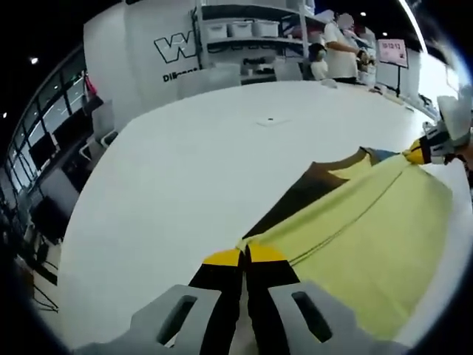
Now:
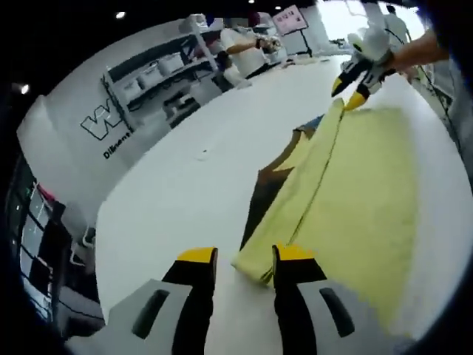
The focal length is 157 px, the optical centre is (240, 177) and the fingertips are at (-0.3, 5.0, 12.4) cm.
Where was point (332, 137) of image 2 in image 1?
[392, 178]
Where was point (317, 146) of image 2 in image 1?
[375, 177]
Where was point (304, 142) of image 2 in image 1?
[366, 165]
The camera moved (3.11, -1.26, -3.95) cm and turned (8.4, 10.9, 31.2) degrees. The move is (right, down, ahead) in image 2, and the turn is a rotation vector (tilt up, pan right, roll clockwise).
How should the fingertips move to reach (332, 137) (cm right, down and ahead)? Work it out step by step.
In image 1: (392, 178)
Lens distortion: too large to triangulate
Estimated depth ≈ 21.8 cm
Right of the camera ≈ 15.1 cm
Down from the camera ≈ -6.5 cm
From the fingertips = (right, down, depth) - fingertips = (15.1, -6.5, 21.8) - (-0.3, 5.0, 12.4) = (15.4, -11.5, 9.4) cm
Would the fingertips close on that exact spot? no
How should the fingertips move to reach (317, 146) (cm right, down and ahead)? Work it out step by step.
In image 1: (375, 177)
Lens distortion: too large to triangulate
Estimated depth ≈ 21.9 cm
Right of the camera ≈ 12.0 cm
Down from the camera ≈ -4.8 cm
From the fingertips = (right, down, depth) - fingertips = (12.0, -4.8, 21.9) - (-0.3, 5.0, 12.4) = (12.3, -9.8, 9.5) cm
Would the fingertips close on that exact spot? no
